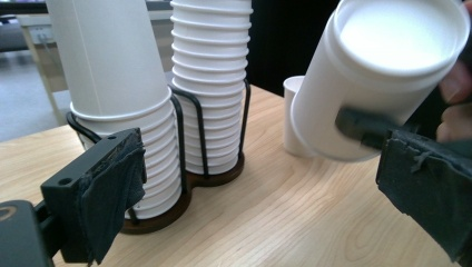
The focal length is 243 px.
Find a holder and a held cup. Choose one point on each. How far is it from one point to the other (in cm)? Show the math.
Holder: at (201, 138), depth ≈ 28.5 cm
Held cup: at (383, 78), depth ≈ 11.9 cm
Difference across the image ≈ 11.8 cm
Depth difference = 28.5 - 11.9 = 16.6 cm
Total distance = √(difference across the image² + depth difference²) = √(11.8² + 16.6²) = 20.4 cm
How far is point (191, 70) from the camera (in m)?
0.254
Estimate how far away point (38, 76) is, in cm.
247.8
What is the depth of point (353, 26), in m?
0.130
